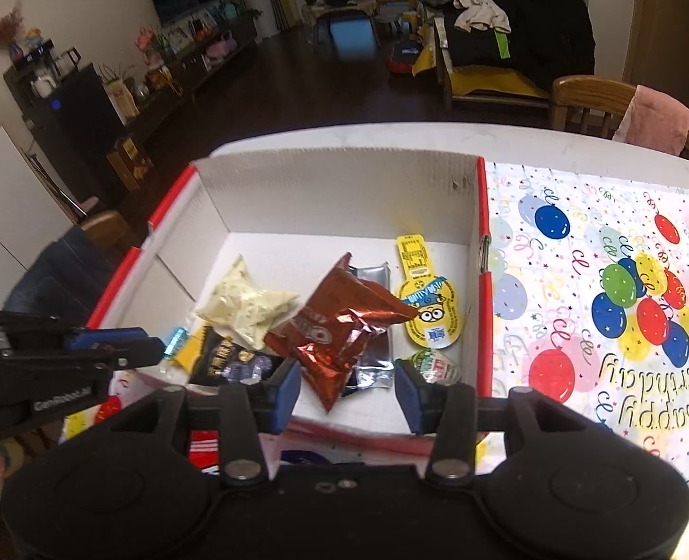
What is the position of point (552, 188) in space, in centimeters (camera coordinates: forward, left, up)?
(36.6, -25.3, 11.3)

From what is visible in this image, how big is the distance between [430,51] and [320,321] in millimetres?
1934

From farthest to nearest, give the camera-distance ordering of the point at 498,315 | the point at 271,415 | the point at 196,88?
the point at 196,88 > the point at 498,315 > the point at 271,415

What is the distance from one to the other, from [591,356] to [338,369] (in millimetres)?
219

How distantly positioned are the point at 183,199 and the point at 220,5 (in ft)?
14.17

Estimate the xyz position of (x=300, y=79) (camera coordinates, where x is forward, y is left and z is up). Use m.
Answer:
(2.465, 0.353, 1.591)

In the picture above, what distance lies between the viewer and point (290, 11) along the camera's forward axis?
3.54 metres

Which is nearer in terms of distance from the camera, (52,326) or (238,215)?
(52,326)

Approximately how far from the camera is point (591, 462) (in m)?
0.05

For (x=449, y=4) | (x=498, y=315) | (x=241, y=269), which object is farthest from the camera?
(x=449, y=4)

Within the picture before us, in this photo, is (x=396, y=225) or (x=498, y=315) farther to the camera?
(x=396, y=225)

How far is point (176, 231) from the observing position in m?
0.31

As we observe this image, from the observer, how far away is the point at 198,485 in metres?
0.05

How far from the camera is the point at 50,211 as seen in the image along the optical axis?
4.604ft

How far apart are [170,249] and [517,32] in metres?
1.79

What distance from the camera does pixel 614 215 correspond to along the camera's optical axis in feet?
1.06

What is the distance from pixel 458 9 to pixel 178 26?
109.19 inches

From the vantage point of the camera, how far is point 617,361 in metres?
0.23

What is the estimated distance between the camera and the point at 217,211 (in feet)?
1.24

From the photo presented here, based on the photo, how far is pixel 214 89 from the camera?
2777 millimetres

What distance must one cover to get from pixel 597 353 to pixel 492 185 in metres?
0.23

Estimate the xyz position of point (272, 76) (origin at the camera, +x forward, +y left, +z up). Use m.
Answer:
(2.643, 0.629, 1.757)

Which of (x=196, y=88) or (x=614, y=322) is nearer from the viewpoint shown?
(x=614, y=322)
